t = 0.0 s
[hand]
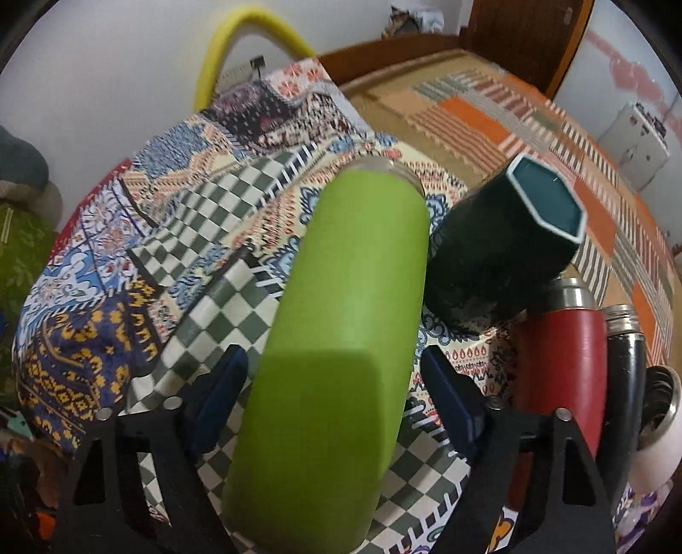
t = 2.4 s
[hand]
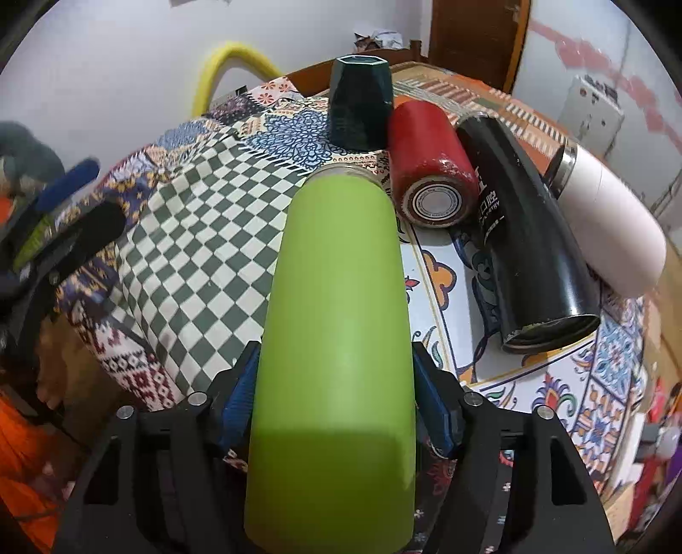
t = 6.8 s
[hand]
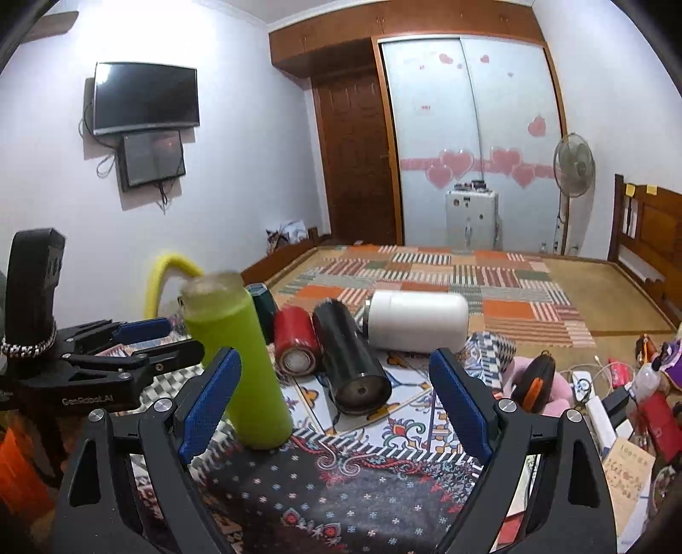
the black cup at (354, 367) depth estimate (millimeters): 260
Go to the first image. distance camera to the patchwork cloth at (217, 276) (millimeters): 141
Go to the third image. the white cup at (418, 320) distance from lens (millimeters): 318
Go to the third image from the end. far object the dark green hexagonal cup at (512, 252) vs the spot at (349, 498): dark green hexagonal cup at (512, 252)
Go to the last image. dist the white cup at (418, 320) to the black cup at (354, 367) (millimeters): 110
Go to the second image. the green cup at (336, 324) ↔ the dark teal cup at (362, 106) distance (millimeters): 207
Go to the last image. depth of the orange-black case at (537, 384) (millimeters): 309
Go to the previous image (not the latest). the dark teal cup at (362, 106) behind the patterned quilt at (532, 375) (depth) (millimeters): 73
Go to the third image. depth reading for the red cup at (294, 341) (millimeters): 326
